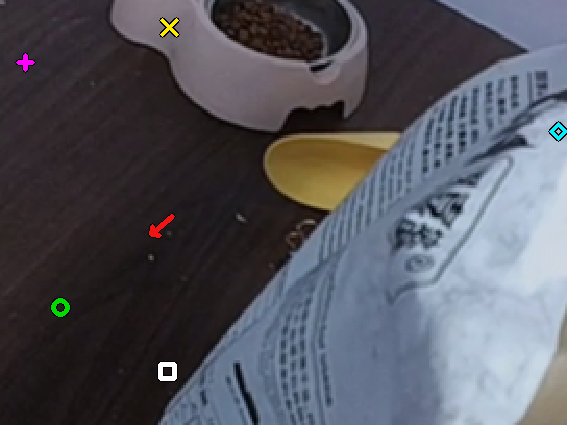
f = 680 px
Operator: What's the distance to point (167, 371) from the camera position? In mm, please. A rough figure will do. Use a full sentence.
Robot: From where the picture was taken, point (167, 371) is about 364 mm away.
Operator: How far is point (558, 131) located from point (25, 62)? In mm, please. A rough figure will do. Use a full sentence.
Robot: The direct distance between point (558, 131) and point (25, 62) works out to 461 mm.
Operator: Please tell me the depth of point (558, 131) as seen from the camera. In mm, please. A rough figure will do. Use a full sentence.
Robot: Point (558, 131) lies at roughly 128 mm from the camera.
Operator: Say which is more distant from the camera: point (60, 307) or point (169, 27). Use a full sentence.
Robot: Out of point (60, 307) and point (169, 27), the one further from the camera is point (169, 27).
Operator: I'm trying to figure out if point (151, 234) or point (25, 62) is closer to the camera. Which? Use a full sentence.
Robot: Of the two, point (151, 234) and point (25, 62), the one nearest the camera is point (151, 234).
